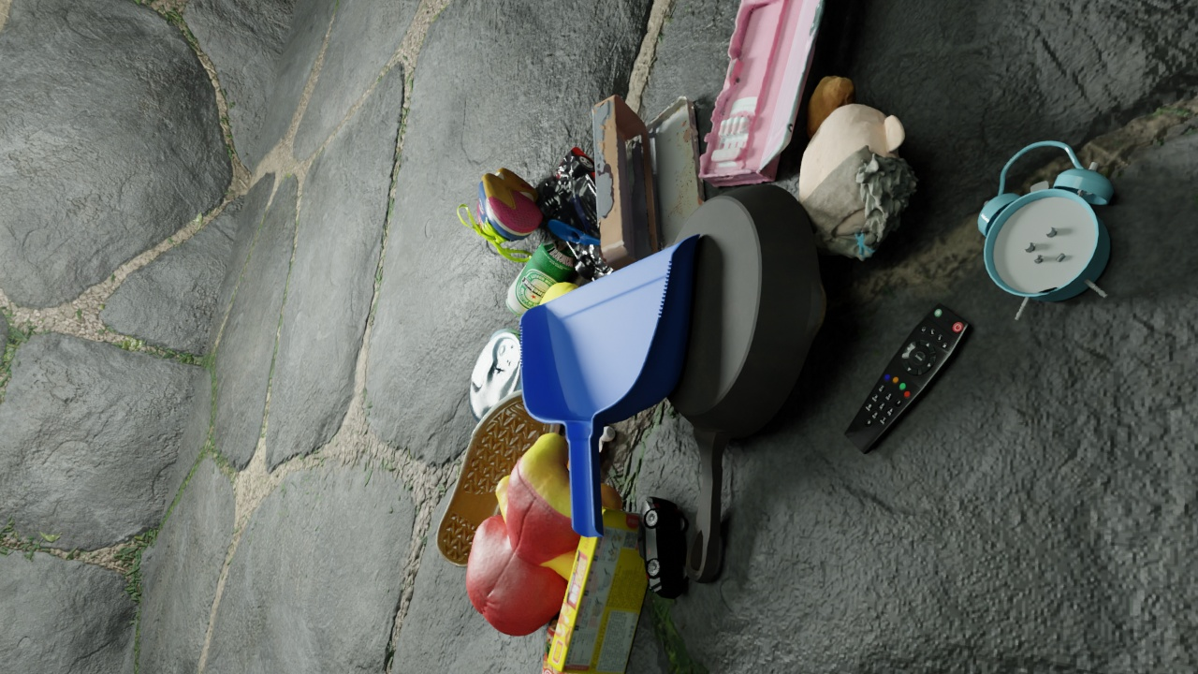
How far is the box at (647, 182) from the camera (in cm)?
92.6
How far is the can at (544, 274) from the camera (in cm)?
106.8
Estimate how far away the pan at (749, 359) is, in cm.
76.0
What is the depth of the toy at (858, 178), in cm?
71.2
